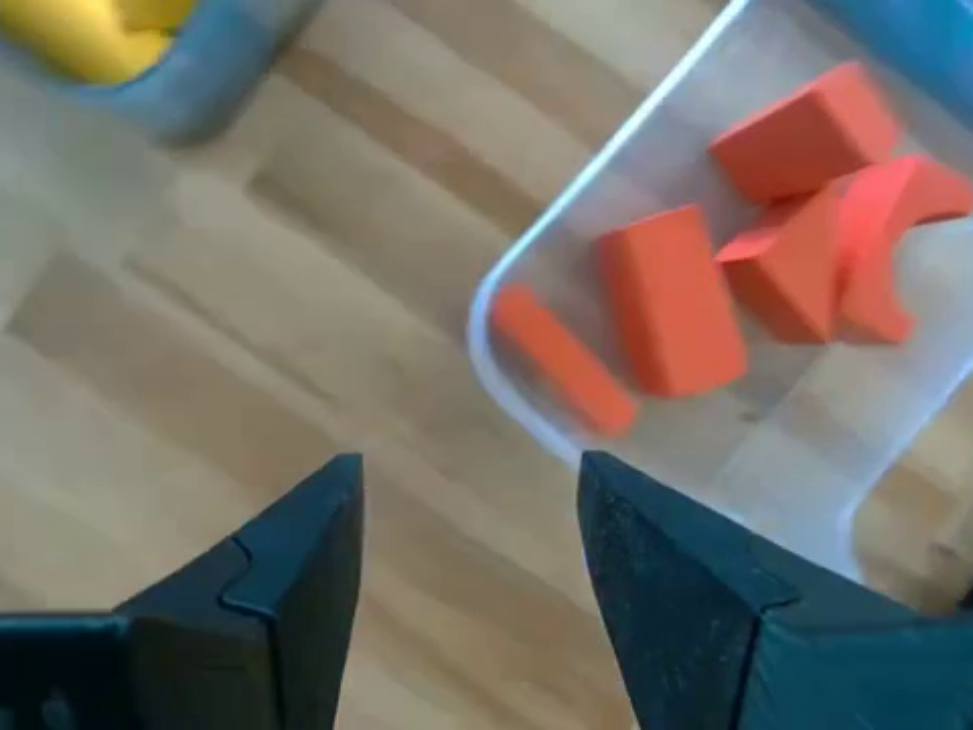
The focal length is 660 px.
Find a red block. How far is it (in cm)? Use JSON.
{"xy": [824, 132], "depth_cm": 19.7}
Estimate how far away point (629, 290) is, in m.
0.23
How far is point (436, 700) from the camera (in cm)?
26.1
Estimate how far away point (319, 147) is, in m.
0.25
